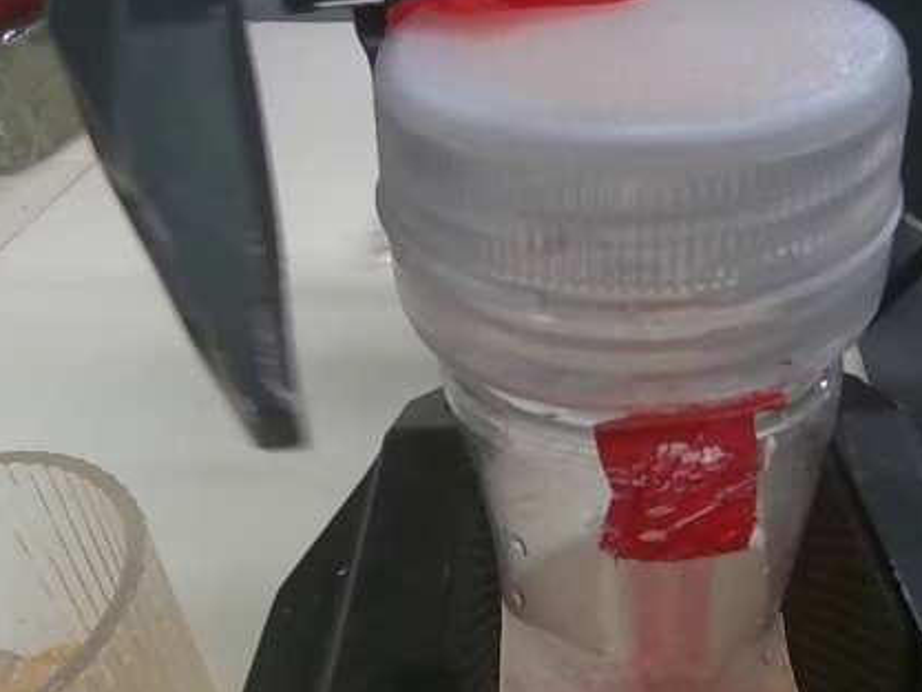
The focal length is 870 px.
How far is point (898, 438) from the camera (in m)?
0.068
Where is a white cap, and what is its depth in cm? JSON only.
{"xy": [640, 200], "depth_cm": 5.2}
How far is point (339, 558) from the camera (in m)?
0.064
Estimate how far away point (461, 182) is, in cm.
5.4
